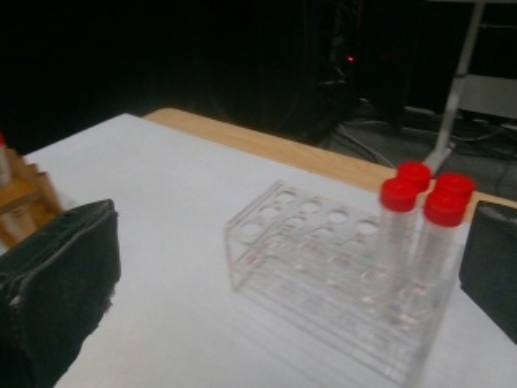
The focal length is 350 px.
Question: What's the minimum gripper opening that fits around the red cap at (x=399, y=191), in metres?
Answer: Roughly 0.018 m

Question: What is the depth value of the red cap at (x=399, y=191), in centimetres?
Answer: Roughly 20.1 cm

